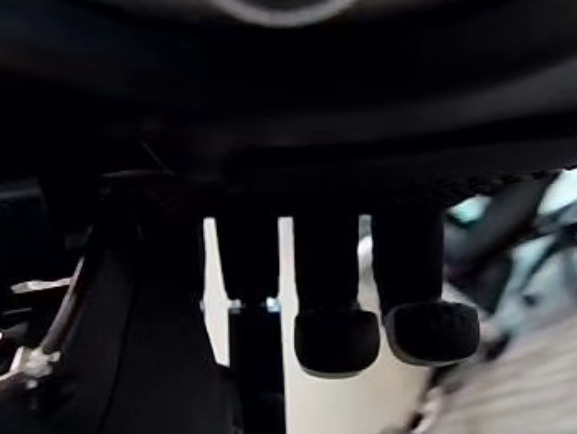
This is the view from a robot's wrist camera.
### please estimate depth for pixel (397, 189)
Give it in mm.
The depth is 78 mm.

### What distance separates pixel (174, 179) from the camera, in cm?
It's 6.5 cm away.

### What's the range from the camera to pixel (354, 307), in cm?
I'd estimate 14.4 cm.

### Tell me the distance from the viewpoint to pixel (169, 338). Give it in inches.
Pixel (169, 338) sits about 2.7 in away.

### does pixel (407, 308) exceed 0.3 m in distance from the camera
nope

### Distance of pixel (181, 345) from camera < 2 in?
nope

